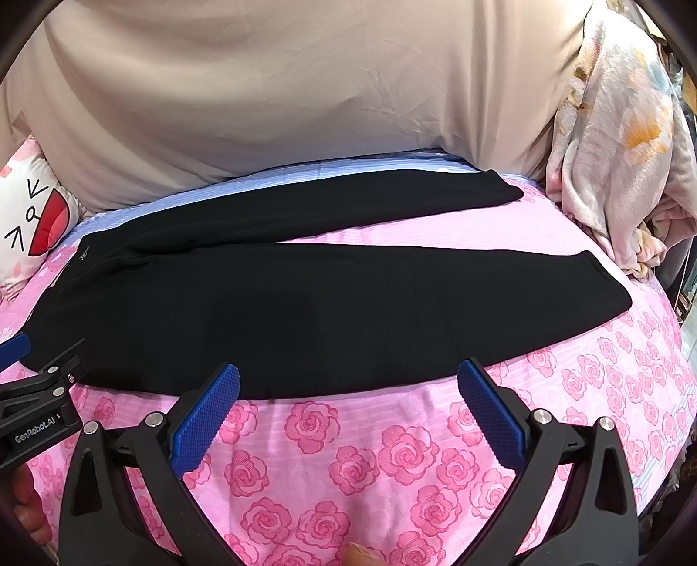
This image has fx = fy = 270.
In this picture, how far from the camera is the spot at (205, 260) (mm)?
~266 mm
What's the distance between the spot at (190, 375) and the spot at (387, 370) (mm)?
~152 mm
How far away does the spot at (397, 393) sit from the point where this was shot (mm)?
~184 mm
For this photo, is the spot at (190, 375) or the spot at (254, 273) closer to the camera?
The spot at (190, 375)
